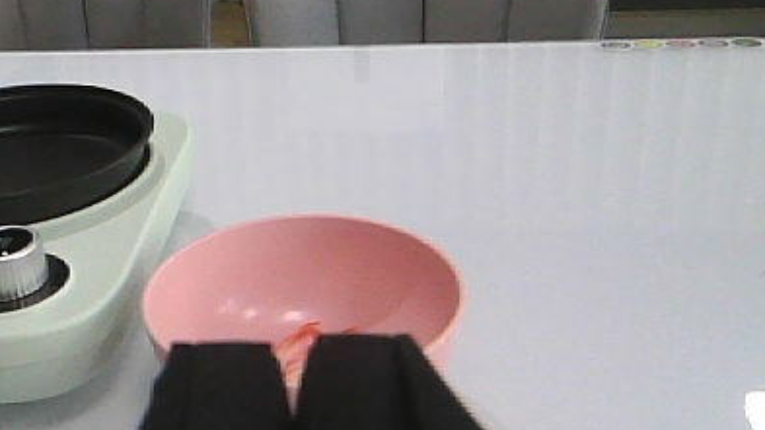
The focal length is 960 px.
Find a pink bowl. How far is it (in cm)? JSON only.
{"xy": [252, 281], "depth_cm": 44.2}
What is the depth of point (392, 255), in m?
0.44
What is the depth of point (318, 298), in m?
0.45
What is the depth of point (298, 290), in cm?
44.6
